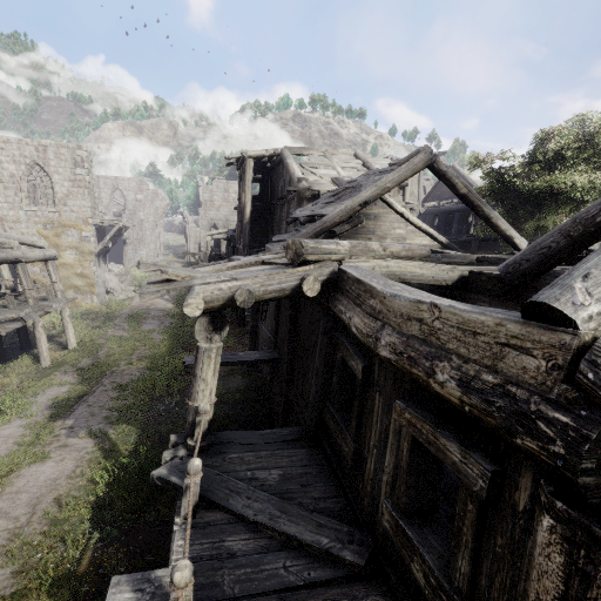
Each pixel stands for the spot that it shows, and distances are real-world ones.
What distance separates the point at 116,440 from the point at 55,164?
76.4 ft

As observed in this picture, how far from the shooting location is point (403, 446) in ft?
12.1

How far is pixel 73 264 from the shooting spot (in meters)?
26.7

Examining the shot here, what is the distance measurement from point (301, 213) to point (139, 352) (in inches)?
416

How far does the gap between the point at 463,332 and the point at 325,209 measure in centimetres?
1017

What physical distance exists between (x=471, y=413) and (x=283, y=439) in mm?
4417

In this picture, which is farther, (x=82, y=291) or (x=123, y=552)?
(x=82, y=291)

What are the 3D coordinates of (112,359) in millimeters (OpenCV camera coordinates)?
(-8638, 2731, 16818)

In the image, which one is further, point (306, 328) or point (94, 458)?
point (94, 458)

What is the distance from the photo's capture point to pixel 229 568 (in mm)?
3949

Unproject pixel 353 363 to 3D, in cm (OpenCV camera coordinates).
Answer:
(73, 88, 515)

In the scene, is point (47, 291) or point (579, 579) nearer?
point (579, 579)

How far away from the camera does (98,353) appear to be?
17.8 m

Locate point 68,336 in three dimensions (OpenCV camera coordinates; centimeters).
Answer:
(-1172, 183, 1858)

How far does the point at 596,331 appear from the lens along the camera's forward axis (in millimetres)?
2115

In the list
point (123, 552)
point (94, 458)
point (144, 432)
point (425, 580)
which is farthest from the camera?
point (144, 432)

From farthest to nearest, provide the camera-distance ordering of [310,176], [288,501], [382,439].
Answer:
[310,176]
[288,501]
[382,439]

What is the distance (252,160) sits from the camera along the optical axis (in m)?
25.1

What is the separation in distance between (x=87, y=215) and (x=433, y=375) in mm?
29209

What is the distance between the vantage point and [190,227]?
5173 cm

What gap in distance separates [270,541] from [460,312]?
11.4 ft

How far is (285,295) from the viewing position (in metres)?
6.23

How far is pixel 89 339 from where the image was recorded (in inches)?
793
